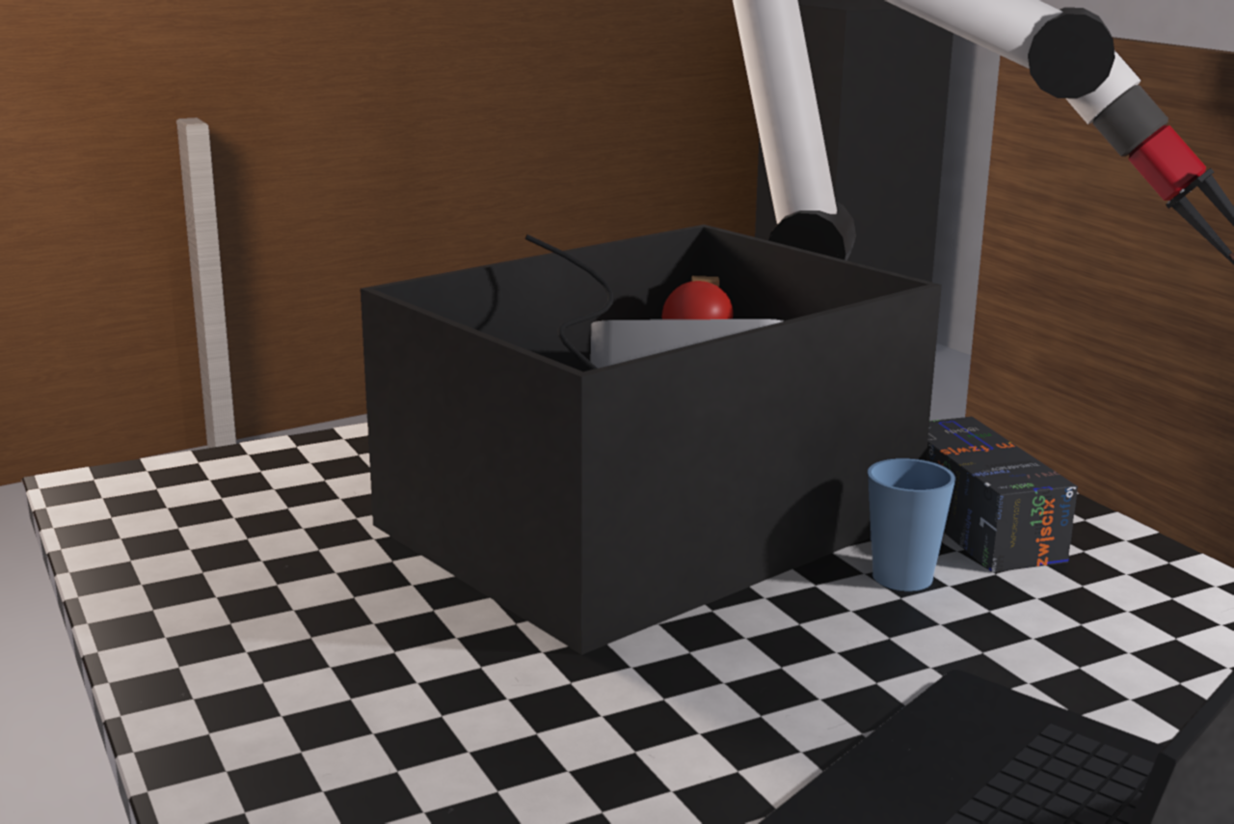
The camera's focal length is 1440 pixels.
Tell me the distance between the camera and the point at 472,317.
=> The point at 472,317 sits about 1300 millimeters away.
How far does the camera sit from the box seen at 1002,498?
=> Looks like 1197 millimeters.
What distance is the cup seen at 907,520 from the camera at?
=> Close to 1159 millimeters.
